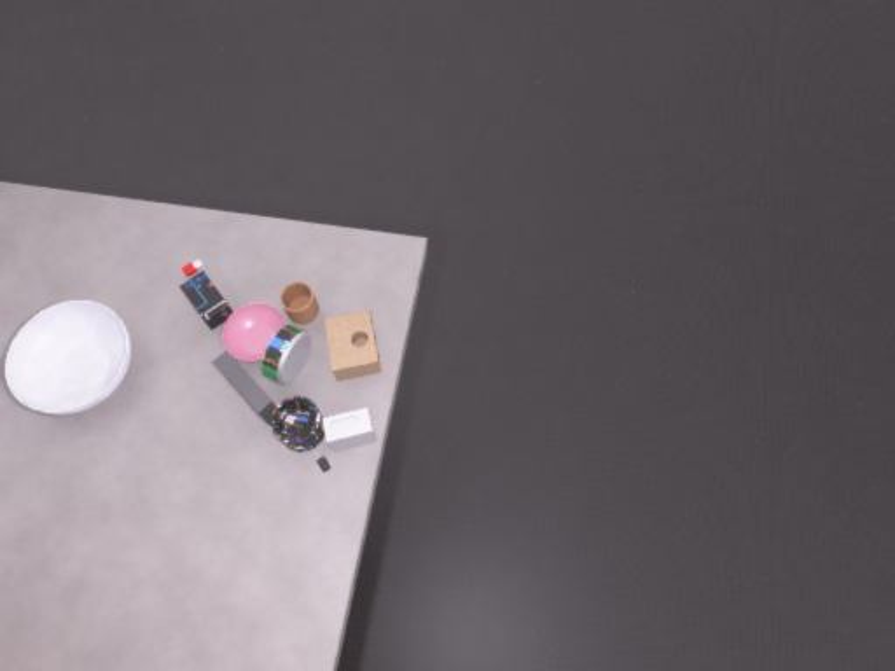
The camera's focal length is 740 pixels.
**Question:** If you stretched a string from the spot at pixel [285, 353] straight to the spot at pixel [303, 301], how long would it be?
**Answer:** ~0.14 m

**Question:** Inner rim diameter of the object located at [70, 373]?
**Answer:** ~0.17 m

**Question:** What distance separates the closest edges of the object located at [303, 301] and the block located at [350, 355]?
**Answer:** ~0.03 m

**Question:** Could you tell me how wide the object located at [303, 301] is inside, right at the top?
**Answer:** ~0.05 m

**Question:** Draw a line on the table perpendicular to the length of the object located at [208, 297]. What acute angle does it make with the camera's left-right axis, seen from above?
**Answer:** ~33°

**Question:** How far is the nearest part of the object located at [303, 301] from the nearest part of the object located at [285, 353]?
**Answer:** ~0.02 m

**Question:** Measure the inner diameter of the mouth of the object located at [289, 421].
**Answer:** ~0.06 m

